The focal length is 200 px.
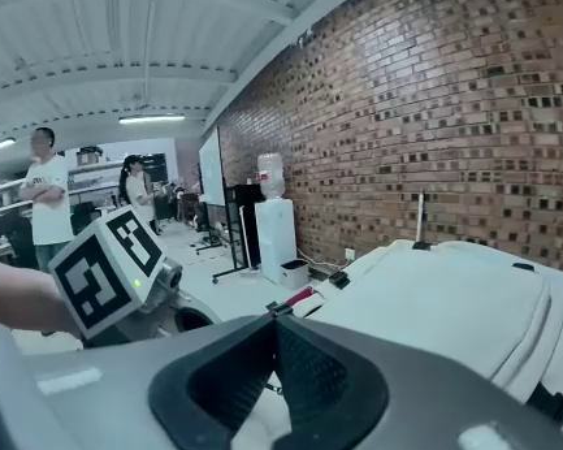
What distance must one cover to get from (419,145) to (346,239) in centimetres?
88.2

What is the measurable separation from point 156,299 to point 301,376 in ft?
0.456

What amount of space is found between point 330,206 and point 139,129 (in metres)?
4.113

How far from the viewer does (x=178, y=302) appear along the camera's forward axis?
0.179 metres

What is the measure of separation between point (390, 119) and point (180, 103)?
3927 mm

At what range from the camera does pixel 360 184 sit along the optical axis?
1.357 meters

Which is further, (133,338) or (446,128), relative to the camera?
(446,128)

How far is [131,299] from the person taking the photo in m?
0.104

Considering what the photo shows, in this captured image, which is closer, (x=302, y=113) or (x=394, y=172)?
(x=394, y=172)

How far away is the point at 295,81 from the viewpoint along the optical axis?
63.38 inches

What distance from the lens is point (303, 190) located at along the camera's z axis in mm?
1862

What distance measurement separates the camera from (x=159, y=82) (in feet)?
7.822

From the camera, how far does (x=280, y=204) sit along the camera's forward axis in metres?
1.783

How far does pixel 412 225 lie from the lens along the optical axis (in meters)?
1.113

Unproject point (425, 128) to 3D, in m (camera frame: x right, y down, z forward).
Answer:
(0.829, -0.550, 0.912)

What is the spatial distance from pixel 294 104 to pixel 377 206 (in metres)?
1.229

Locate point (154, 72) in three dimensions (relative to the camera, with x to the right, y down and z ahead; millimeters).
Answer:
(-1723, -2071, 1959)

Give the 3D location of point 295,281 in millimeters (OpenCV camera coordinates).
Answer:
(130, 511, 1735)

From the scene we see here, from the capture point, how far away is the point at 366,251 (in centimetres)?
143.5

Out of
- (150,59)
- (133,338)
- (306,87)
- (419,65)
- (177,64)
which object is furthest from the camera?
(177,64)

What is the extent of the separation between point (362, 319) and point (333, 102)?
5.225ft

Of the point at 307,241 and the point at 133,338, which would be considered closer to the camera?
the point at 133,338

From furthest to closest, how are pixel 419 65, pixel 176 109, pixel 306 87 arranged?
pixel 176 109, pixel 306 87, pixel 419 65
